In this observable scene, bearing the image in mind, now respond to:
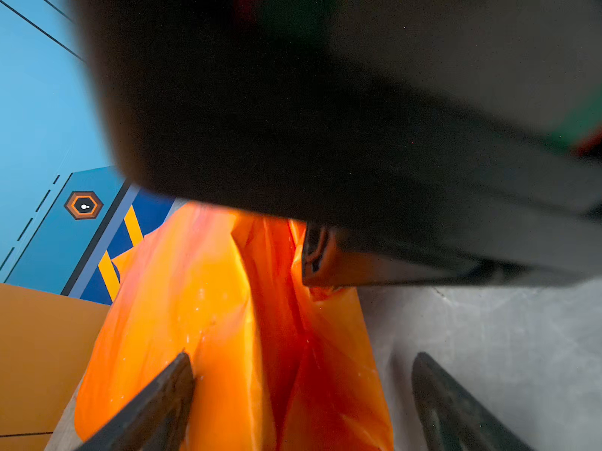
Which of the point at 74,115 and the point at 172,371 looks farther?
the point at 74,115

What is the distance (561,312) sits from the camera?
10.1 centimetres

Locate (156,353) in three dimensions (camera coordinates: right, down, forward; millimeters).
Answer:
(-67, 56, 120)

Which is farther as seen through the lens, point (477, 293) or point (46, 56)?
point (46, 56)

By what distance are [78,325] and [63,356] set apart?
0.161 feet

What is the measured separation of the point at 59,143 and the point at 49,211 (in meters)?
0.098

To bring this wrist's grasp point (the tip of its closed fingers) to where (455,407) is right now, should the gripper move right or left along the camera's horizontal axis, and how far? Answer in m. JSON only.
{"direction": "right", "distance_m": 0.042}

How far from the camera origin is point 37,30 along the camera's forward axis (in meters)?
0.357

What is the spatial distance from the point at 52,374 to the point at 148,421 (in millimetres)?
534

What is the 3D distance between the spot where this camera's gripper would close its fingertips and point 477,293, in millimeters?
89

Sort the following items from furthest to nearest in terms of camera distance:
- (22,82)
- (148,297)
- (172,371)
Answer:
1. (22,82)
2. (148,297)
3. (172,371)

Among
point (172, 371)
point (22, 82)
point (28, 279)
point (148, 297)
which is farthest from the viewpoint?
point (28, 279)

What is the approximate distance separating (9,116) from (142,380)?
1.466ft

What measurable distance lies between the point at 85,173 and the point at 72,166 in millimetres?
18

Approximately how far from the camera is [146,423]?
0.212 feet

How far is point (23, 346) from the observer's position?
1.277 ft

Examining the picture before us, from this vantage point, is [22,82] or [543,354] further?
[22,82]

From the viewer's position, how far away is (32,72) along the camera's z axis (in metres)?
0.357

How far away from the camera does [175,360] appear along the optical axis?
3.34 inches

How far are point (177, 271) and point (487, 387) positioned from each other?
0.496 ft

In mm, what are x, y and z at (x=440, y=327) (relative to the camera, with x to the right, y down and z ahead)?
(69, 47, 126)

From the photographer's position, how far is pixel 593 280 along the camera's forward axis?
0.322ft

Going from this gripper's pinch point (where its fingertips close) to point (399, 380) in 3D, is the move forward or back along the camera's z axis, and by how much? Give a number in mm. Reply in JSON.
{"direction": "forward", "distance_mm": 32}

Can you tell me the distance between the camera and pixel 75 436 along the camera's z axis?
344mm

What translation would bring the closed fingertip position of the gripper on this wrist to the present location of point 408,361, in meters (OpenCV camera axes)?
(0.053, 0.016, 0.033)

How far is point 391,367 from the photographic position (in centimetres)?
13.3

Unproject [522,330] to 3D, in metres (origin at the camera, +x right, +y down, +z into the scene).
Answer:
(0.093, 0.041, 0.106)
